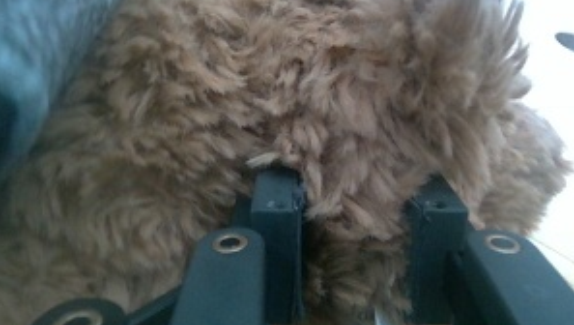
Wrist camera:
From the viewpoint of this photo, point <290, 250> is 80 mm away.
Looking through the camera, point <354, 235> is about 86 mm away.
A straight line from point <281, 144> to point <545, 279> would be 53 mm long.
